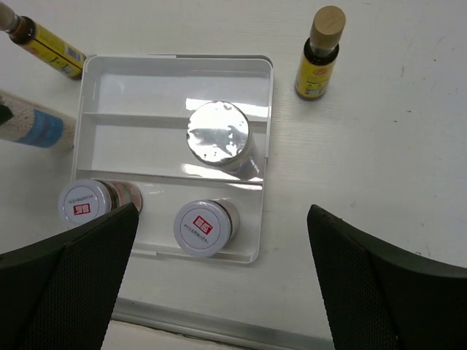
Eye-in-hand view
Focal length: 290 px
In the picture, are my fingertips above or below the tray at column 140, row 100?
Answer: Below.
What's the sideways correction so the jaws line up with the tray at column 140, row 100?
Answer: Left: 0.135 meters.
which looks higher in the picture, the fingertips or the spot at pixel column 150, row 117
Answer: The spot at pixel column 150, row 117.
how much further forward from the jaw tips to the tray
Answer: 0.279 meters.
